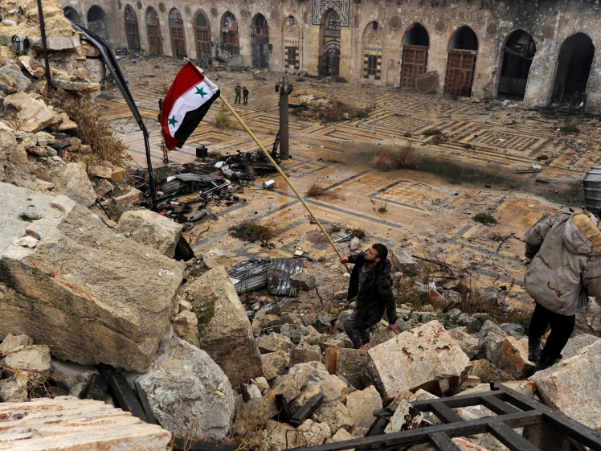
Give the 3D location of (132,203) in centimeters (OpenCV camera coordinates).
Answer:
(-265, -34, 774)

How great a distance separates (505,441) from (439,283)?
5370mm

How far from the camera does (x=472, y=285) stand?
7.50 metres

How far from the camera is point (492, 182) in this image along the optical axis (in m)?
12.0

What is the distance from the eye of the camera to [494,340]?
16.0 feet

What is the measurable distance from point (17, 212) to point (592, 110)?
20882mm

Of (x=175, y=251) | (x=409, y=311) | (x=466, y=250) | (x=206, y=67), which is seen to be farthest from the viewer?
(x=206, y=67)

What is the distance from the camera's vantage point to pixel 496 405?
2.87 meters

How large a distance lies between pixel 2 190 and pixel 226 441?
2.27 m

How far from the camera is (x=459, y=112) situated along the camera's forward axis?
63.2 ft

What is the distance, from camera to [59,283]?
2.68 m

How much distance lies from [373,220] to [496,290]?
3.16 metres

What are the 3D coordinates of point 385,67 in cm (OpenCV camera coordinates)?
(420, -781, 2373)

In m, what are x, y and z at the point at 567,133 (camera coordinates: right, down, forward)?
(9.18, -3.15, 16.32)

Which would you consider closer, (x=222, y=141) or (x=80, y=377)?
(x=80, y=377)

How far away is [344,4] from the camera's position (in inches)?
938

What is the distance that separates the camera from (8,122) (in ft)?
20.1

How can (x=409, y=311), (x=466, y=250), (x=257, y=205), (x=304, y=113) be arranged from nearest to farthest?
(x=409, y=311)
(x=466, y=250)
(x=257, y=205)
(x=304, y=113)

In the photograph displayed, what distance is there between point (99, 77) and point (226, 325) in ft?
28.4

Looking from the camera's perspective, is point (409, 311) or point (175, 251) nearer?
point (175, 251)

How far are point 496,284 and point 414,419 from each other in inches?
215

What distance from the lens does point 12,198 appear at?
3309mm

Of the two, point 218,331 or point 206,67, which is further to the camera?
point 206,67
